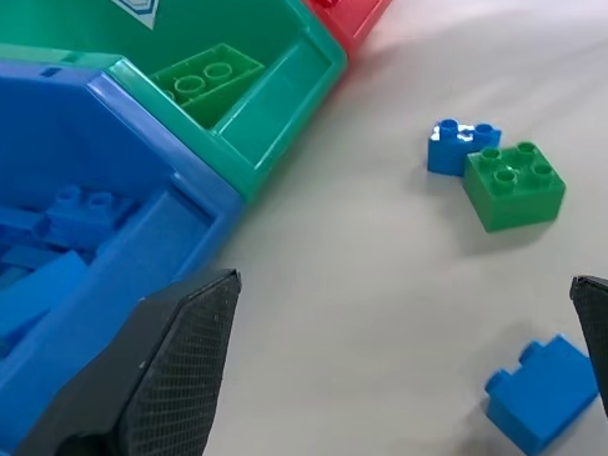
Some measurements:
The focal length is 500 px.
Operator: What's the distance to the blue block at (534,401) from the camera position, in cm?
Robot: It's about 14.2 cm away.
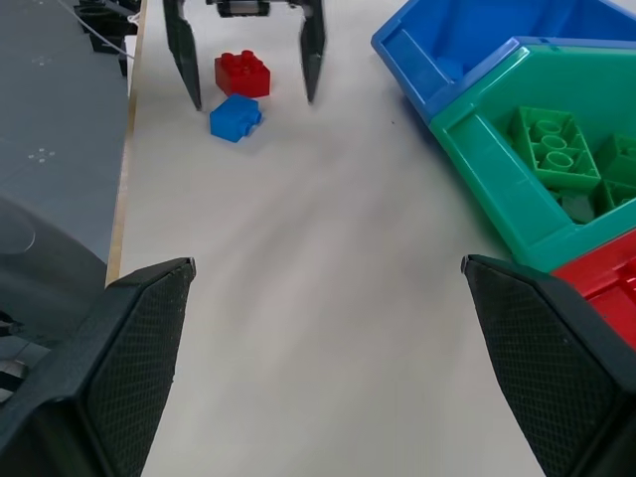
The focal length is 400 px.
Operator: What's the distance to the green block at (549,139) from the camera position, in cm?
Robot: It's about 22.1 cm away.
